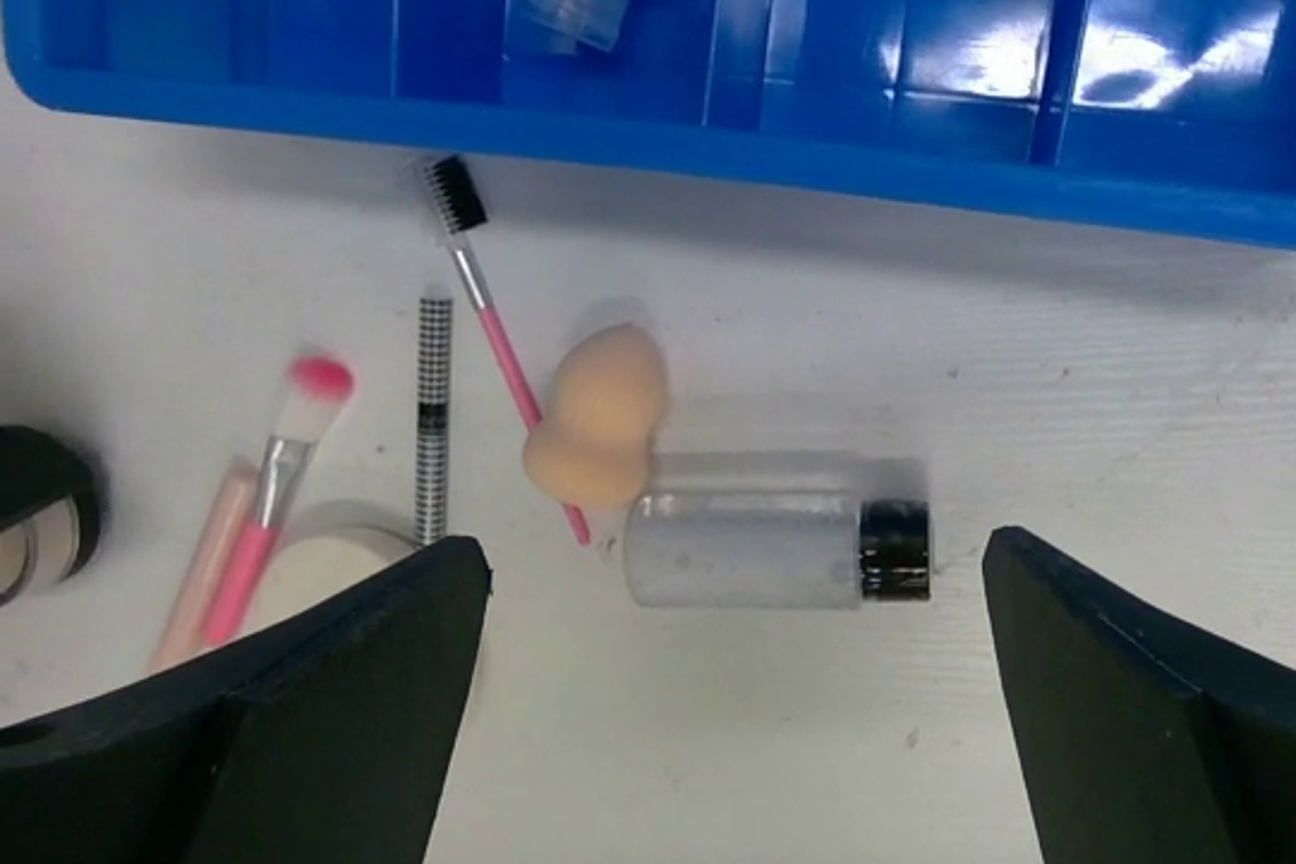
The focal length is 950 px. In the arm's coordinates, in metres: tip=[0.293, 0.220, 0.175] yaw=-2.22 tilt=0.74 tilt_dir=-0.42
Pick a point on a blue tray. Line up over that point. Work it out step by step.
Blue tray: pixel (1249, 44)
Spot straight below the gripper: (847, 416)
Error right in the image ≈ 0.108 m
Error up in the image ≈ 0.103 m
Image right, in the arm's axes = (cos(yaw), sin(yaw)) = (cos(-2.22), sin(-2.22)) = (-0.605, -0.797)
Image up, in the arm's axes = (-sin(yaw), cos(yaw)) = (0.797, -0.605)
Move = error right · image right + error up · image up = 0.108 · (-0.605, -0.797) + 0.103 · (0.797, -0.605) = (0.017, -0.148) m
Goal = tip + move = (0.293, 0.220) + (0.017, -0.148) = (0.310, 0.072) m
Length of the move = √(0.017² + (-0.148)²) = 0.149 m
Lined up to begin with (within 0.02 m)? 0.149 ≥ 0.02, so no
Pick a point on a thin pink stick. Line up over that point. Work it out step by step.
Thin pink stick: pixel (499, 338)
Spot straight below the gripper: (847, 416)
Error right in the image ≈ -0.112 m
Error up in the image ≈ 0.024 m
Image right, in the arm's axes = (cos(yaw), sin(yaw)) = (cos(-2.22), sin(-2.22)) = (-0.605, -0.797)
Image up, in the arm's axes = (-sin(yaw), cos(yaw)) = (0.797, -0.605)
Move = error right · image right + error up · image up = -0.112 · (-0.605, -0.797) + 0.024 · (0.797, -0.605) = (0.087, 0.075) m
Goal = tip + move = (0.293, 0.220) + (0.087, 0.075) = (0.380, 0.295) m
Length of the move = √(0.087² + 0.075²) = 0.115 m
Lined up to begin with (within 0.02 m)? 0.115 ≥ 0.02, so no
